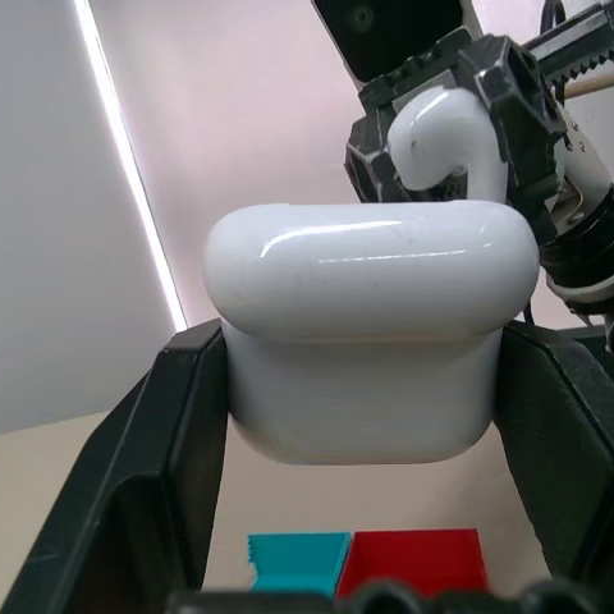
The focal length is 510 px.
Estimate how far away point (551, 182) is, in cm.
12.7
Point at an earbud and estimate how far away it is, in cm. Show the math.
Position in the image: (444, 133)
Edge pixels: (387, 133), (498, 147)
Apparent span = sqrt((498 - 387)^2 + (147 - 133)^2) = 112 px
True span: about 2.8 cm
Depth = focal length * true span / apparent span = 510 * 2.8 / 112 = 12.8 cm
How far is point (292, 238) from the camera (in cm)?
7.5
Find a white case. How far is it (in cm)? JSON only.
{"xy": [369, 339], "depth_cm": 7.9}
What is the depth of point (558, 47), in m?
0.132
